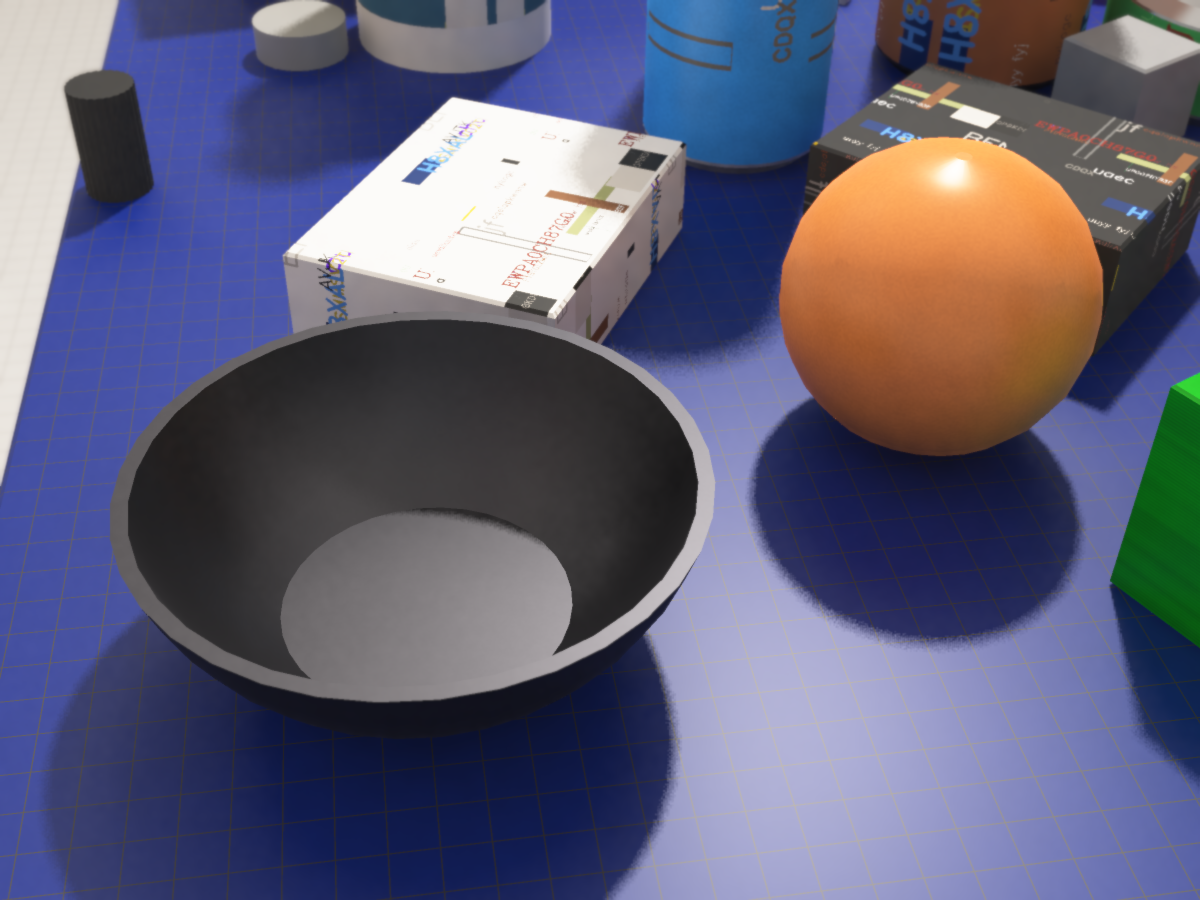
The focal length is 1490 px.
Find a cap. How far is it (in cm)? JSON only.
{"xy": [300, 35], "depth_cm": 47.1}
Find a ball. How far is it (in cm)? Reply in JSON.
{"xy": [941, 296], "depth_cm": 28.4}
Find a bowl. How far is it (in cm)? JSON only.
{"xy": [413, 519], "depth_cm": 30.4}
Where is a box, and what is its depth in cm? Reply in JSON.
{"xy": [496, 224], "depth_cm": 35.2}
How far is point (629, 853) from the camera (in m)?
0.246
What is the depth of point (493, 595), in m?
0.287
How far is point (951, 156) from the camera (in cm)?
29.6
